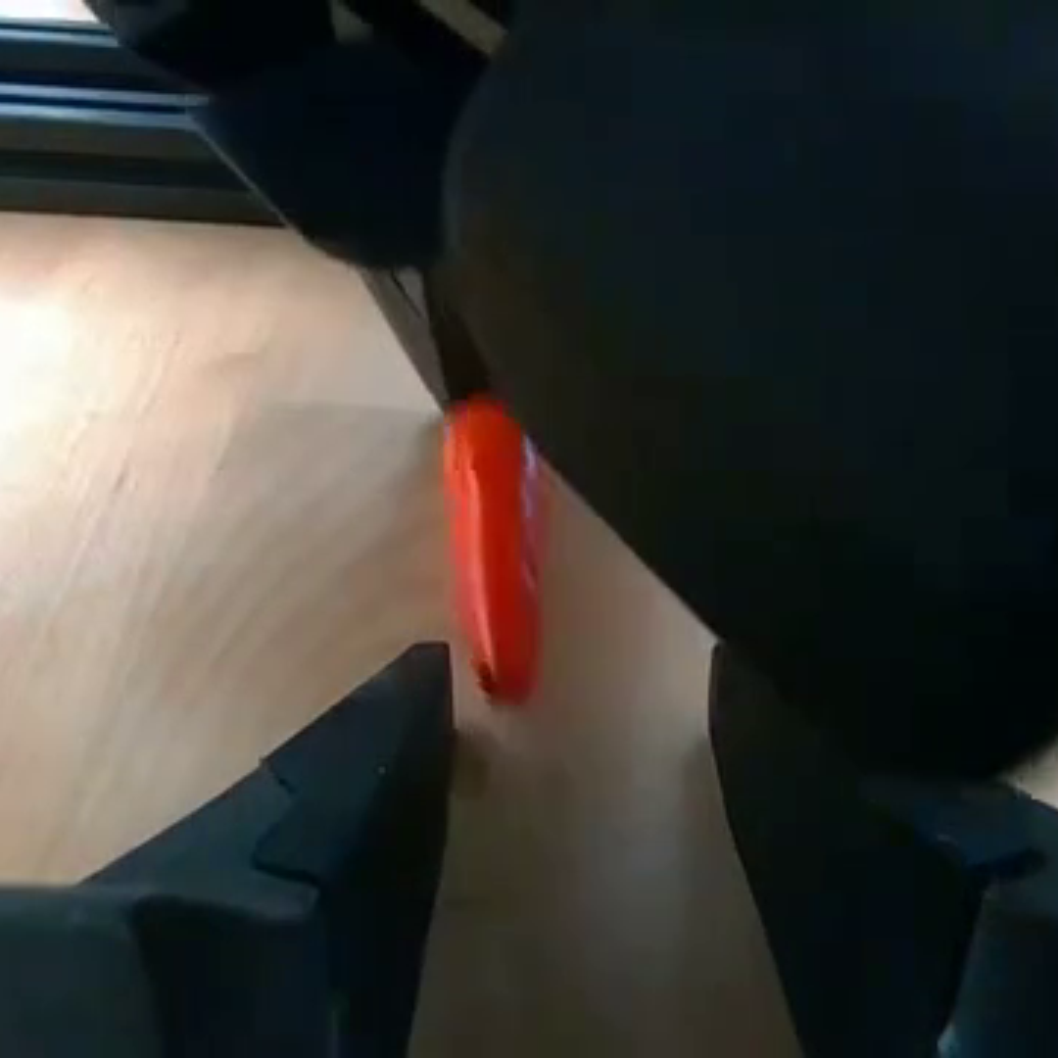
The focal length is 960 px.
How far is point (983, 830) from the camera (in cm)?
6.4
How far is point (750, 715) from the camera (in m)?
0.100
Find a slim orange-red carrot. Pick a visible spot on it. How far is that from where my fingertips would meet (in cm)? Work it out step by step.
Where the fingertips would meet: at (587, 705), depth: about 11.0 cm
Slim orange-red carrot: at (495, 474), depth: about 12.9 cm
Ahead = object depth - fingertip depth = 12.9 - 11.0 = 1.9 cm
Right of the fingertips: about -1.1 cm
Down from the fingertips: about -2.8 cm
Straight-line distance = sqrt(ahead^2 + right^2 + down^2) = sqrt(1.9^2 + (-1.1)^2 + (-2.8)^2) = 3.6 cm
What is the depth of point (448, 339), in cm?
13.7
